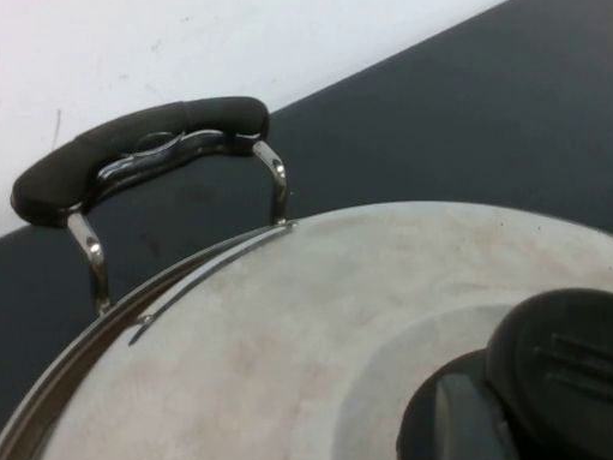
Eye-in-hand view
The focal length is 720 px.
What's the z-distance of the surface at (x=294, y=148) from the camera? 18.4 inches
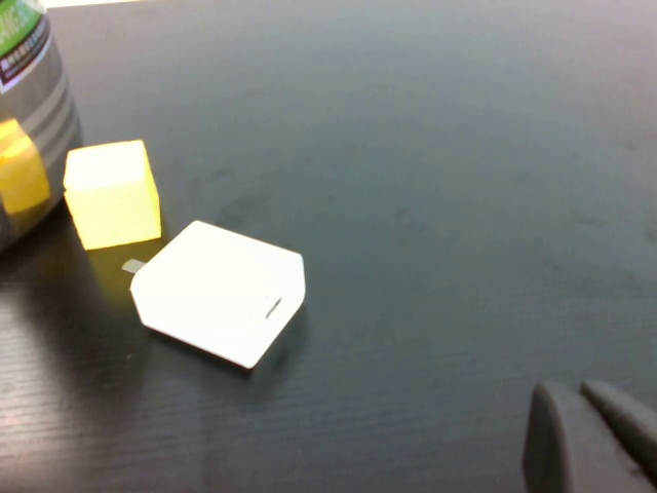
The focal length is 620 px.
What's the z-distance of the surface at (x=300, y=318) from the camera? 9.6 inches
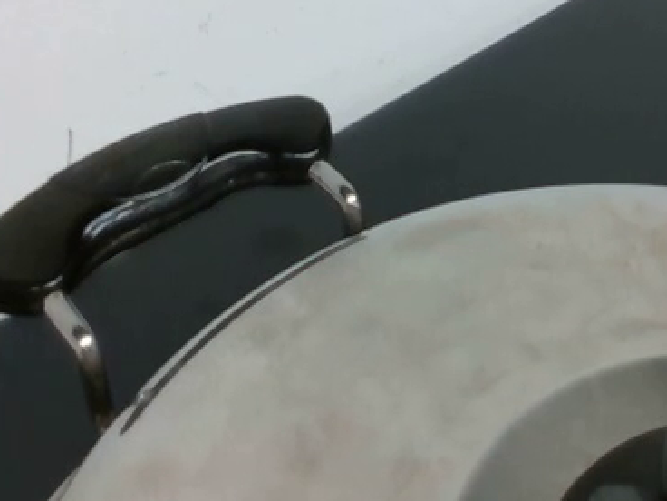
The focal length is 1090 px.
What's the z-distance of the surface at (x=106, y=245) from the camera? 7.0 inches
